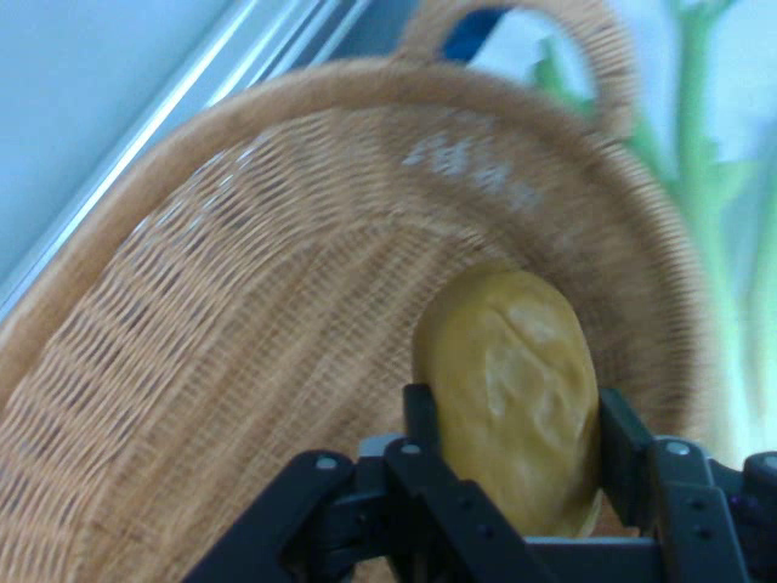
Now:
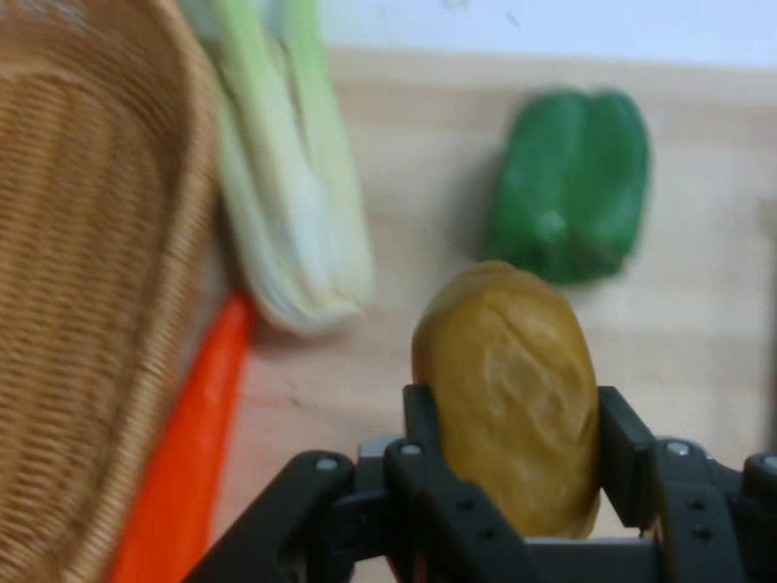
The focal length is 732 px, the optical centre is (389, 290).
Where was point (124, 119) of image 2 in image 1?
hidden
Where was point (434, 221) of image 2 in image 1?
out of view
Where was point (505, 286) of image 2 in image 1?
moved
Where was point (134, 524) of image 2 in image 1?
out of view
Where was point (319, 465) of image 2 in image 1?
on the gripper
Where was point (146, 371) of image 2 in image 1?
out of view
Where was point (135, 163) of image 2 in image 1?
hidden
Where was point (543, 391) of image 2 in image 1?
moved
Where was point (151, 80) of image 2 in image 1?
[608, 300]
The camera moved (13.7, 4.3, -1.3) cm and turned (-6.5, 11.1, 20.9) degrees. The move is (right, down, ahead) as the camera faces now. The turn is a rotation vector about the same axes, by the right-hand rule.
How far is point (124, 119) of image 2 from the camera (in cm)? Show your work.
Same point in image 1: hidden, so can't triangulate
Estimated depth ≈ 36.7 cm
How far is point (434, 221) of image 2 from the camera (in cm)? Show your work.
Same point in image 1: out of view, so can't triangulate
Estimated depth ≈ 34.7 cm
